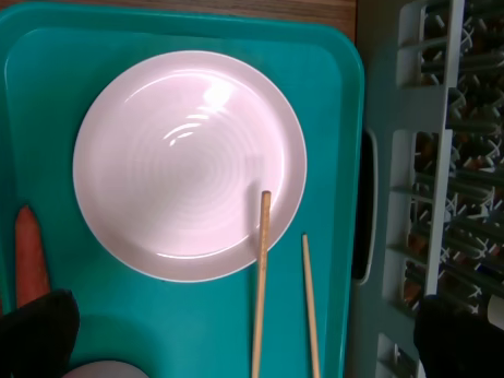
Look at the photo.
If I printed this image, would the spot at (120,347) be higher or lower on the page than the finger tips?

Lower

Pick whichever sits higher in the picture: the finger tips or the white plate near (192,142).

The white plate near (192,142)

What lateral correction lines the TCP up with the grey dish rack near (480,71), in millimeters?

right: 239

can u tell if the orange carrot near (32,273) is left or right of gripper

left

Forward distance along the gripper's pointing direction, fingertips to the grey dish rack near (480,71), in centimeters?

30.3

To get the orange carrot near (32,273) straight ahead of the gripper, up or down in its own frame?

down

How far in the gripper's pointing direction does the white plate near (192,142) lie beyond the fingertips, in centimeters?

20.9

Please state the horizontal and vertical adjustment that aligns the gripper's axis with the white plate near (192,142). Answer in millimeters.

left: 45; down: 28

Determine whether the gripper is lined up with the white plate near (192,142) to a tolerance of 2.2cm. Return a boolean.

False

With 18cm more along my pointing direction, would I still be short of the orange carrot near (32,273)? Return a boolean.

False

